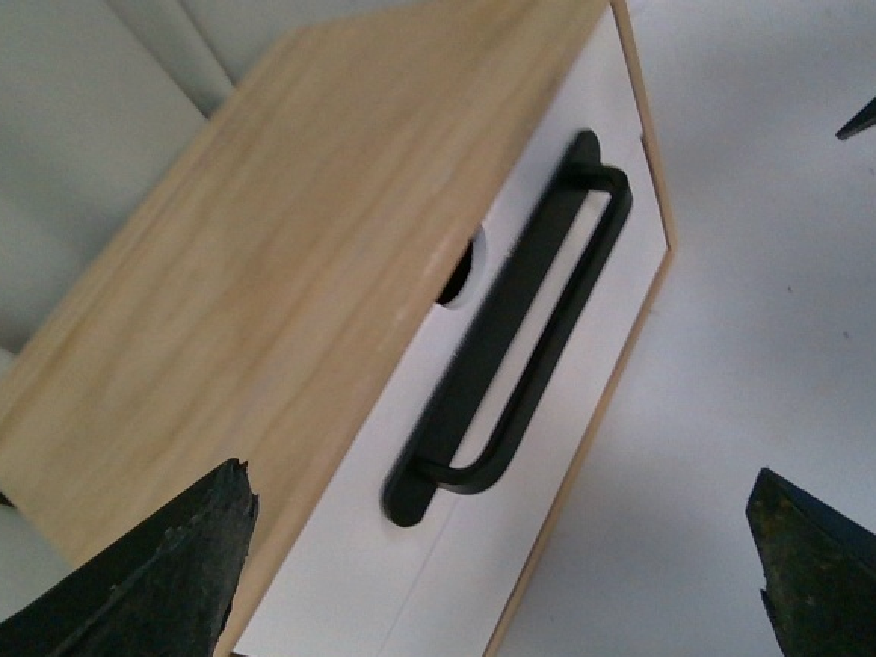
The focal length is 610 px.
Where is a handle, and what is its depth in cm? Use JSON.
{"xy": [422, 471], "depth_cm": 23.2}
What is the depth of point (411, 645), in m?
0.271
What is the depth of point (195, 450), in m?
0.231
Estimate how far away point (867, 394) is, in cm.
32.9
